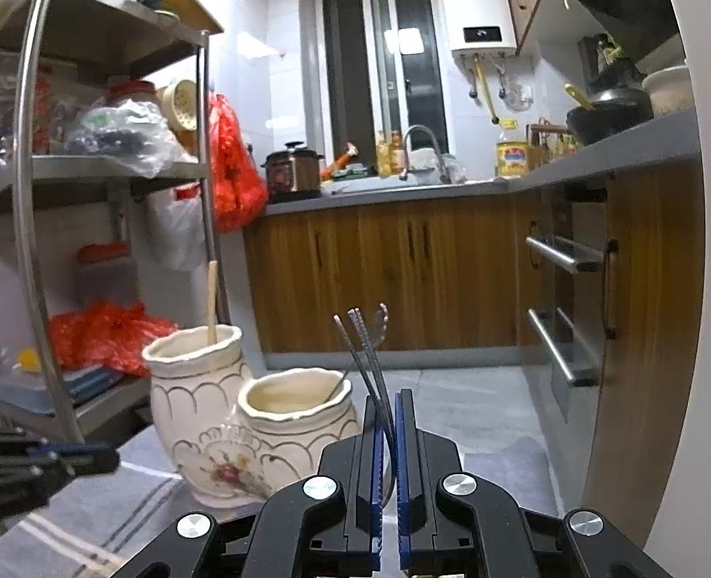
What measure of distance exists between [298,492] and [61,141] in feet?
2.923

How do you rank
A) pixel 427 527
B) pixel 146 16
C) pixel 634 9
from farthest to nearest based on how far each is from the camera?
pixel 634 9 → pixel 146 16 → pixel 427 527

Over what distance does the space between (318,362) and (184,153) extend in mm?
1133

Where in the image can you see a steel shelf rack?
[27, 188]

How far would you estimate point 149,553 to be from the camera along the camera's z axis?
5.8 centimetres

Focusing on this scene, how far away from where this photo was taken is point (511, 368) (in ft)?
5.348

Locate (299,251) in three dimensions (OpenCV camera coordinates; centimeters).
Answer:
(-24.4, -16.3, 177.0)

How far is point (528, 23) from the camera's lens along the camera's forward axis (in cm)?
140.2

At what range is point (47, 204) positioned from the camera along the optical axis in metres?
0.803

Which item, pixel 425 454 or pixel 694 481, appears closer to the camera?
pixel 425 454

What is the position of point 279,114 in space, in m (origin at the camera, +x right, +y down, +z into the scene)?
(-0.432, -0.968, 2.095)

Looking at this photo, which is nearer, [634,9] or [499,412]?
[634,9]

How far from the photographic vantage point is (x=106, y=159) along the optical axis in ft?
2.058

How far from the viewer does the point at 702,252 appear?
262 mm

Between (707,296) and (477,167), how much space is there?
80.30 inches

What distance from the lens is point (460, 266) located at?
1620 millimetres

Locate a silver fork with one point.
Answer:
(367, 353)

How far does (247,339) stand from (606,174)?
164.2 centimetres

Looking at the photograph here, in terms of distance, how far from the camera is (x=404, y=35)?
2.094 metres
